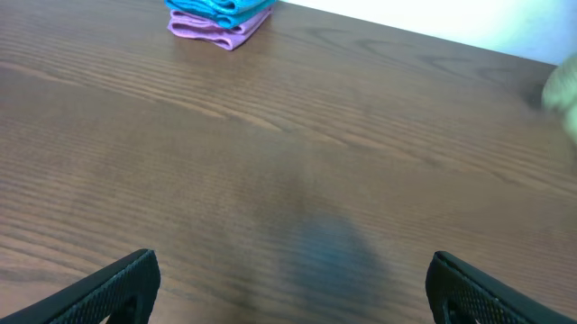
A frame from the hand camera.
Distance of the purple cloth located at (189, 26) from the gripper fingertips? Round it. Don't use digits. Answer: Sixteen inches.
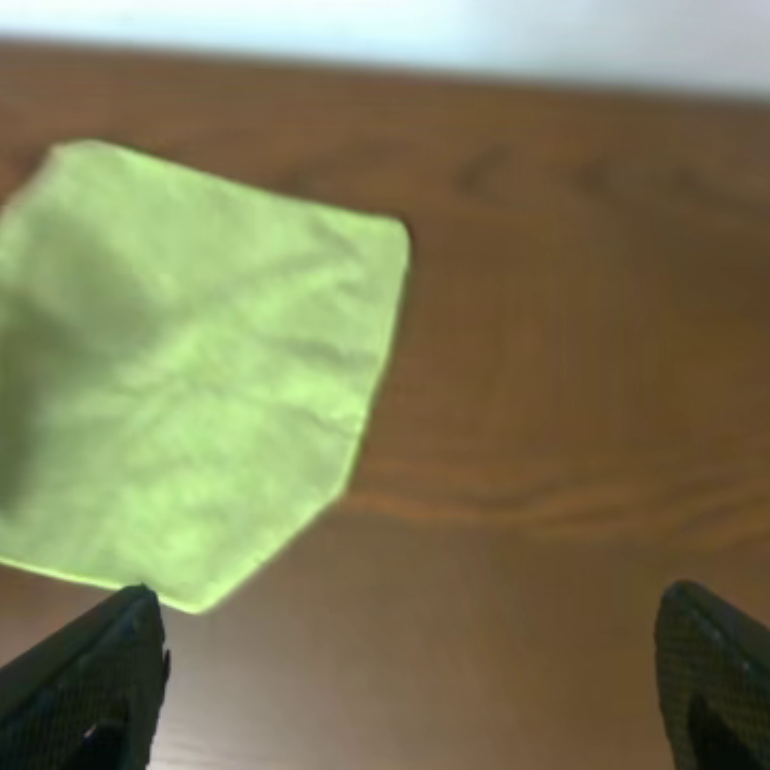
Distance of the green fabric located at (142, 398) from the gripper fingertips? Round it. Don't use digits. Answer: Seventeen inches.
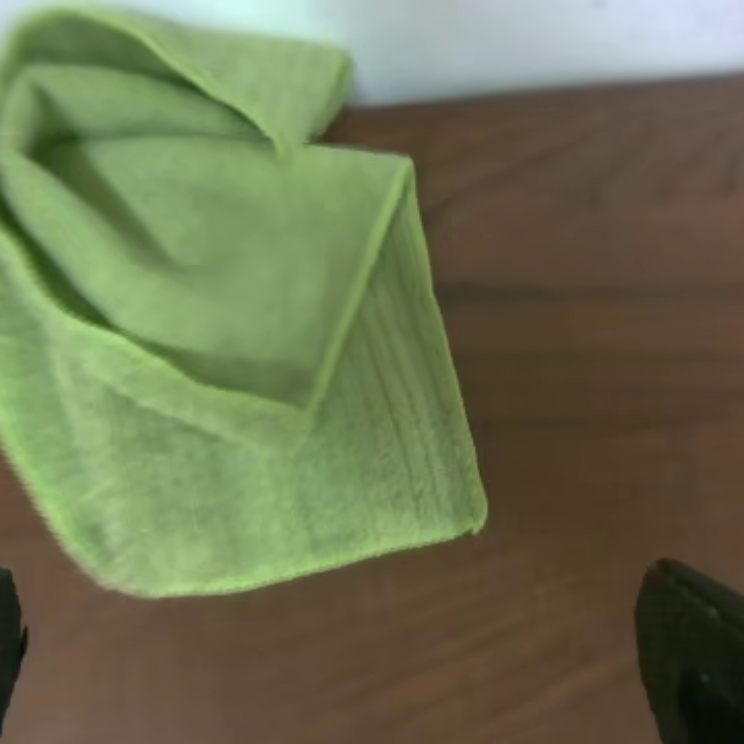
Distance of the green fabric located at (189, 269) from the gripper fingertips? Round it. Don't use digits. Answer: Six inches.
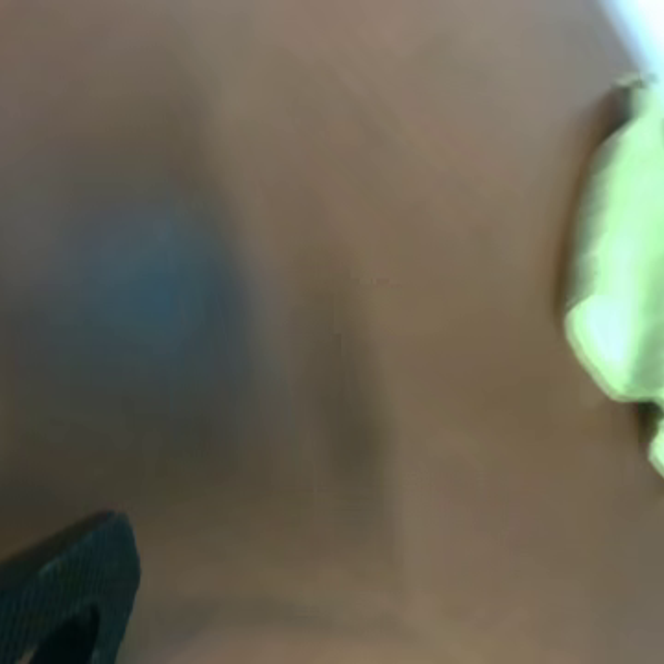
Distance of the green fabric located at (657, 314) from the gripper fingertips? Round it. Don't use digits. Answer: Fifteen inches.
